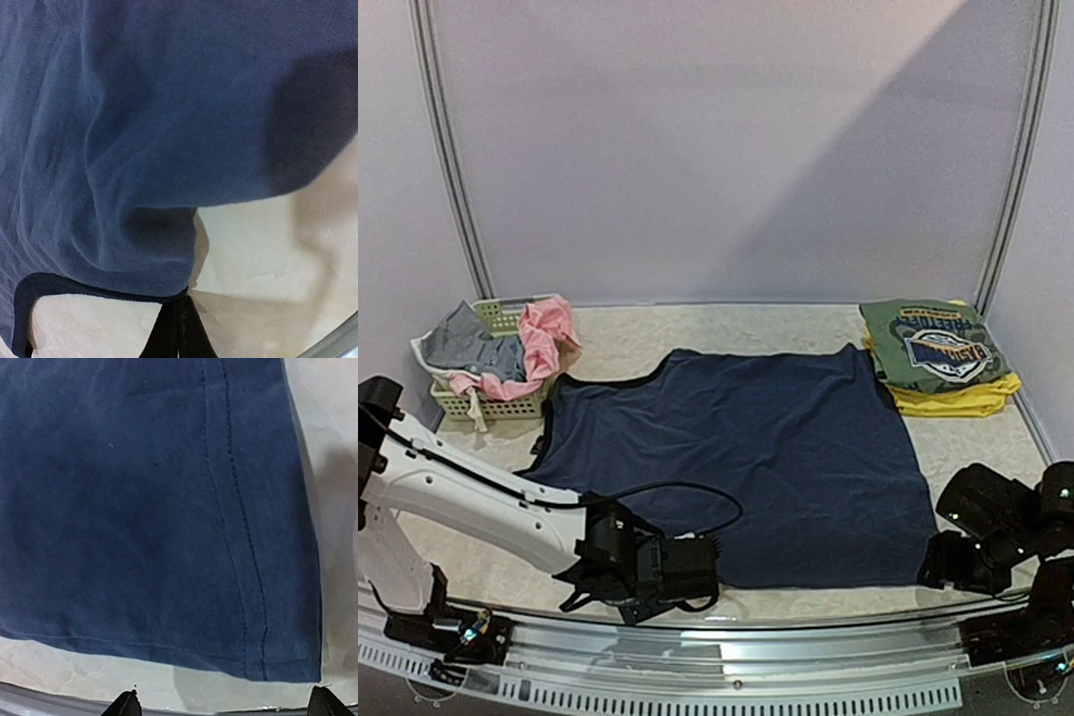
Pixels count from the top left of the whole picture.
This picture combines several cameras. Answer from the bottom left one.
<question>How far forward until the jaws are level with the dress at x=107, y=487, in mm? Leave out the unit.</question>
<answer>37</answer>
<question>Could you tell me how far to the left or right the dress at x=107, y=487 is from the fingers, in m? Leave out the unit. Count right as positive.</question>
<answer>-0.039</answer>
